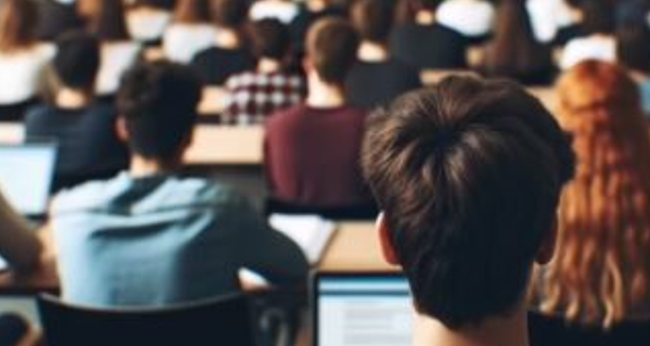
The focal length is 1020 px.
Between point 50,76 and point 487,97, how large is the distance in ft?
15.0

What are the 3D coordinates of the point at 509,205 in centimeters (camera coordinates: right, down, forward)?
(19, 3, 105)

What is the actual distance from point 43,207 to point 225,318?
1.29 meters

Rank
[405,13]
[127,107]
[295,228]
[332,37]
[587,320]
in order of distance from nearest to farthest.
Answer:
[587,320] → [127,107] → [295,228] → [332,37] → [405,13]

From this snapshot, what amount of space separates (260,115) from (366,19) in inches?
42.9

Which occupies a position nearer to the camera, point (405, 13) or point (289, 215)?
point (289, 215)

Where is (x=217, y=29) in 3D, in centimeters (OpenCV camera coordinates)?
(-66, -89, 647)

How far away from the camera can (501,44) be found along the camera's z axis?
18.7 feet

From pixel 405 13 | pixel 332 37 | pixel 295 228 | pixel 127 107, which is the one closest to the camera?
pixel 127 107

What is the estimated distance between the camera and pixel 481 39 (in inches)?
284

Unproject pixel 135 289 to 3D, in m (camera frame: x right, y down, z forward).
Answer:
(-0.46, 0.28, 2.57)

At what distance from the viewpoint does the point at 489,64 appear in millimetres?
5751

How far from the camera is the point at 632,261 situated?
2263 millimetres

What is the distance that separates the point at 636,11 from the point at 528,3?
1103 millimetres

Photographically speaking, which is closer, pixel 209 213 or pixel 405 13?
pixel 209 213

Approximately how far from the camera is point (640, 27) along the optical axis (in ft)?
15.6

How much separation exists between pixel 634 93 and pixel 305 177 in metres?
1.43

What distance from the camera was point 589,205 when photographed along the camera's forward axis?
2.30 m

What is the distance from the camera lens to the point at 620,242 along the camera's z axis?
2.27 metres

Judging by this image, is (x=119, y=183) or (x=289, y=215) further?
(x=289, y=215)

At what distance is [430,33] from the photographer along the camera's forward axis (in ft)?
19.6

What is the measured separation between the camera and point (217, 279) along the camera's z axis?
101 inches

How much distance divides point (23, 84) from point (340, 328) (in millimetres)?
3668
